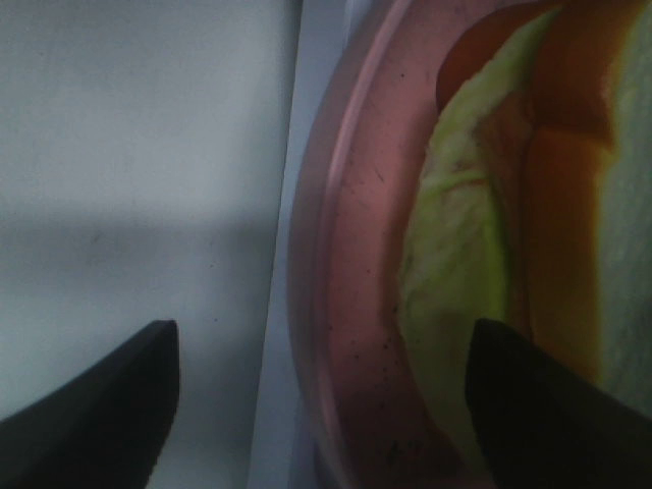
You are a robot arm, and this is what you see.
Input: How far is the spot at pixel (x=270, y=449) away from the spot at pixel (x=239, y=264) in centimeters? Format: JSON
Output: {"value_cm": 6.7}
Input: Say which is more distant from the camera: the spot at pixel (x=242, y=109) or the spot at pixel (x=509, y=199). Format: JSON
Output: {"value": "spot at pixel (x=242, y=109)"}
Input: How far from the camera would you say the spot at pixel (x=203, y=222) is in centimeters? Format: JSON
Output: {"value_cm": 18.3}
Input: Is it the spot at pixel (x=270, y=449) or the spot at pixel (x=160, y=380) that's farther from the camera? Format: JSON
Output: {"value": "spot at pixel (x=270, y=449)"}
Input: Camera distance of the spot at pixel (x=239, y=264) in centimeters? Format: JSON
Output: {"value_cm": 19.4}
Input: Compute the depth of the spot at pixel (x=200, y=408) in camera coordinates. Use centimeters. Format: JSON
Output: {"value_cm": 19.4}
